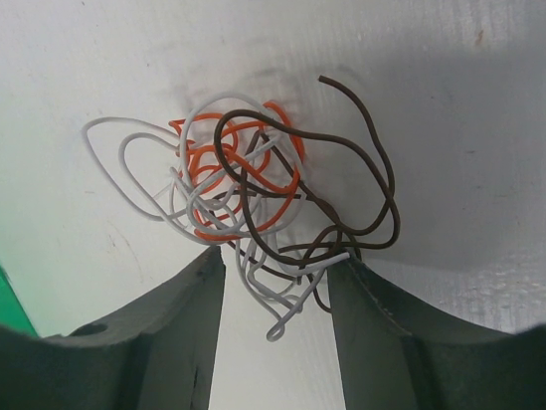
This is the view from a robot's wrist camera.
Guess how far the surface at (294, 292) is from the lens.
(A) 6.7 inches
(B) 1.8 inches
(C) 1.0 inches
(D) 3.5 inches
A
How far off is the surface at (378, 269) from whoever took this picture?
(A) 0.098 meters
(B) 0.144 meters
B
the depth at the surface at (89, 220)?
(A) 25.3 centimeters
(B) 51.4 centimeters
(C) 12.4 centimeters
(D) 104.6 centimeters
A
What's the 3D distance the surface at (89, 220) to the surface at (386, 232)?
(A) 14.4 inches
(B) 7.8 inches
B
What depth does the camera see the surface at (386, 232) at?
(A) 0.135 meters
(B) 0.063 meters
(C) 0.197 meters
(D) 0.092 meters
A
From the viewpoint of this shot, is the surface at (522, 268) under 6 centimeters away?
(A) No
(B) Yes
A
